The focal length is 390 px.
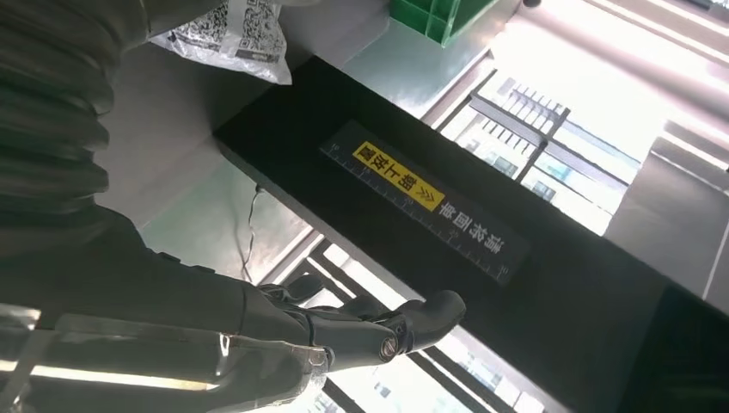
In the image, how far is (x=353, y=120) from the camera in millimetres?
342

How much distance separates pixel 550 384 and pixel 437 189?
0.157 m

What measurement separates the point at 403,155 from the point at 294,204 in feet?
0.330

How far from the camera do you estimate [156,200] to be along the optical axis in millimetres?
326

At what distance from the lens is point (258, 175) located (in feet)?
1.085

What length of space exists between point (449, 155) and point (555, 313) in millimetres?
146

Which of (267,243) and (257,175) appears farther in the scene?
(267,243)

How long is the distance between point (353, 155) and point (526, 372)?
20.6 cm

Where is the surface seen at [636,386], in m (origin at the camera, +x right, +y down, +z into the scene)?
(0.178, 0.118, 0.249)

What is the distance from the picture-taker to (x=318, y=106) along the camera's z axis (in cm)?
34.8

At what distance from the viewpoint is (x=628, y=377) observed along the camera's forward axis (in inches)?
9.88

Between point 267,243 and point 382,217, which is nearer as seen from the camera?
point 382,217

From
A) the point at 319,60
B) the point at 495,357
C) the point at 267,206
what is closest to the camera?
the point at 495,357

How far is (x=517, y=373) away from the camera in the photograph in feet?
0.846

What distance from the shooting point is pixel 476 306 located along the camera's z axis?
0.272m

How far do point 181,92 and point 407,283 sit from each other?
0.219 meters

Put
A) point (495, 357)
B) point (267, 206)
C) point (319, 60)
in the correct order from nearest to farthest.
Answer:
1. point (495, 357)
2. point (319, 60)
3. point (267, 206)

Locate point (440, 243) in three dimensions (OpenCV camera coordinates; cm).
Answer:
(5.8, 2.9, 29.3)

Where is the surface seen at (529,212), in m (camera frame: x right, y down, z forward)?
(0.131, 0.006, 0.304)

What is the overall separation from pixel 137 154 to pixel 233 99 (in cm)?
9.1

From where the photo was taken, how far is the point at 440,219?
0.988ft

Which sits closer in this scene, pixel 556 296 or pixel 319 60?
pixel 556 296

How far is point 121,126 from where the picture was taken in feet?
0.858
